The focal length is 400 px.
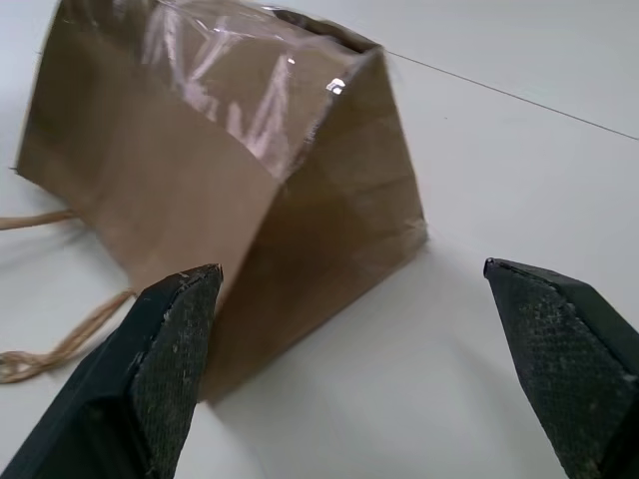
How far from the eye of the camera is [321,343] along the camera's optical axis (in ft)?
0.51

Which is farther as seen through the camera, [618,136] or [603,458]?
[618,136]

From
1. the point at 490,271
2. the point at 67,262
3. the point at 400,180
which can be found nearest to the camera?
the point at 490,271

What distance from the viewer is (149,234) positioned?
0.512ft

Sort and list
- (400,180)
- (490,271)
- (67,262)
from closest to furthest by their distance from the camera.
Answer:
(490,271) → (400,180) → (67,262)

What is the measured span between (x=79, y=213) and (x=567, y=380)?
0.683ft

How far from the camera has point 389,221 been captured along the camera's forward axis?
155 millimetres

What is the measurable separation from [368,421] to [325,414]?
0.01m

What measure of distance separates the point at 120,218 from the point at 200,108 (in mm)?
67

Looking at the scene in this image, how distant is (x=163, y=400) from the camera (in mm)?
67

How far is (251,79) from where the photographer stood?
0.12 meters

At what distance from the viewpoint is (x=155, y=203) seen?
0.15m

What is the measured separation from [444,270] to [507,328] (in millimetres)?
79

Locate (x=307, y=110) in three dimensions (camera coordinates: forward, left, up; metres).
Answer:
(0.111, 0.002, 0.037)

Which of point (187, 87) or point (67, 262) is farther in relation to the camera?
point (67, 262)

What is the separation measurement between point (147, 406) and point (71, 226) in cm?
19.1

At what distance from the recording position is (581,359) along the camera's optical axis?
0.07m

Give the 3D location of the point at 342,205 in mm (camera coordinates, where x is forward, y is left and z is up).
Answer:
(129, -9, 12)

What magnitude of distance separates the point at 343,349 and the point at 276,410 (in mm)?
33

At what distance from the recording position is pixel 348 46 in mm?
115

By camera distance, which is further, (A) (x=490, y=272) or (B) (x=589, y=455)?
(A) (x=490, y=272)

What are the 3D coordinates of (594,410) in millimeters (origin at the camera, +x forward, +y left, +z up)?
(65, -46, -28)

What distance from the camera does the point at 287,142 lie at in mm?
112
